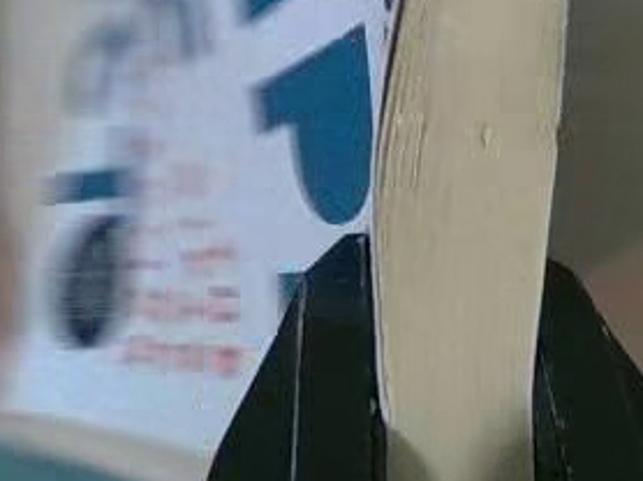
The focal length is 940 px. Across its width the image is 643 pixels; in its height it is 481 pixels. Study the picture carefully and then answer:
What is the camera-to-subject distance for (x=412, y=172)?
7.8 cm

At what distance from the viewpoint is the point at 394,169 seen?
7.9cm

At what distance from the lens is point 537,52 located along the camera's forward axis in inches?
3.09

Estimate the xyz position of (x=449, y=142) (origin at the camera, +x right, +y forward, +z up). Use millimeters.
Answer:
(11, 78, 8)

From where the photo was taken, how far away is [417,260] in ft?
0.255

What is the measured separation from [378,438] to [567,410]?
15 millimetres

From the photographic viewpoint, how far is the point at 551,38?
0.079m

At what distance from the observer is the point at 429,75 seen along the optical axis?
79 mm

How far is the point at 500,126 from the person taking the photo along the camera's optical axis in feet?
0.257

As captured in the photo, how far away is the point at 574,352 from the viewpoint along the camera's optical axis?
0.079 metres

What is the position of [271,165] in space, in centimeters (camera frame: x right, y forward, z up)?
(-0.8, 14.5, 1.2)

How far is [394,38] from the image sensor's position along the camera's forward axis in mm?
80

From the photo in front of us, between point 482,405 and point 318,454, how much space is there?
1.4 cm

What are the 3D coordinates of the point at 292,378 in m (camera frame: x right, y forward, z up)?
(-0.002, 0.078, -0.011)

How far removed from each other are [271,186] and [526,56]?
7.1 cm
